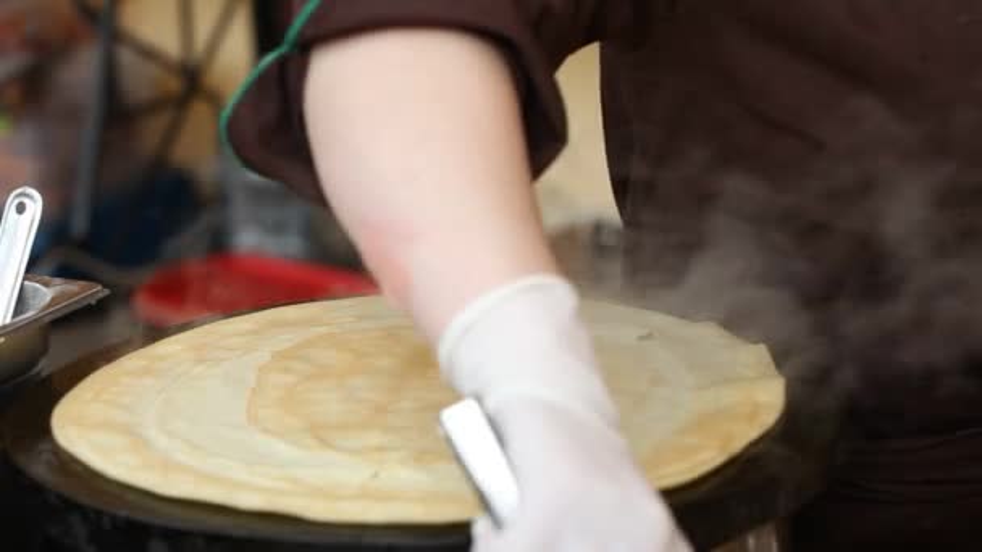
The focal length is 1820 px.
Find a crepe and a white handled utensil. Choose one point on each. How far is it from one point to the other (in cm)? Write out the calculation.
Crepe: at (381, 407), depth ≈ 95.6 cm
White handled utensil: at (482, 457), depth ≈ 77.4 cm
Gap across the image ≈ 5.4 cm
Depth gap = 95.6 - 77.4 = 18.2 cm
Distance = √(gap across the image² + depth gap²) = √(5.4² + 18.2²) = 19.0 cm
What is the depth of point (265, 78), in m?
0.853
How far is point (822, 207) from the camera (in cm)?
101.1
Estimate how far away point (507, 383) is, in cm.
78.3
